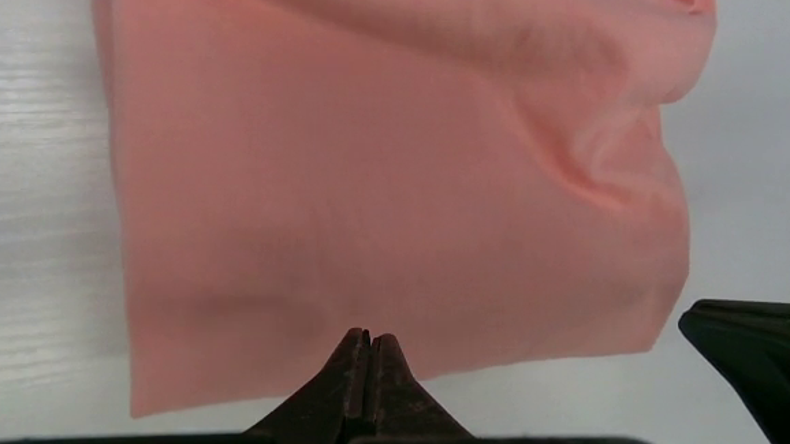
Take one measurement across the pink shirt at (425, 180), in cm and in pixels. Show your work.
Actual size ≈ 21.8 cm
Opposite edges: (115, 180), (679, 180)
Apparent size = 679 − 115 = 564 px
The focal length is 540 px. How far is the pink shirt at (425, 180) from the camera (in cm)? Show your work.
Depth = focal length × actual size ÷ apparent size = 540 × 21.8 ÷ 564 = 20.9 cm
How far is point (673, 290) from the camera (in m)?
0.233
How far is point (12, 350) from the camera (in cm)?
18.4
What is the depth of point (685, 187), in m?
0.291
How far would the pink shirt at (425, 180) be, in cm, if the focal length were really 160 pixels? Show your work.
Depth = focal length × actual size ÷ apparent size = 160 × 21.8 ÷ 564 = 6.2 cm
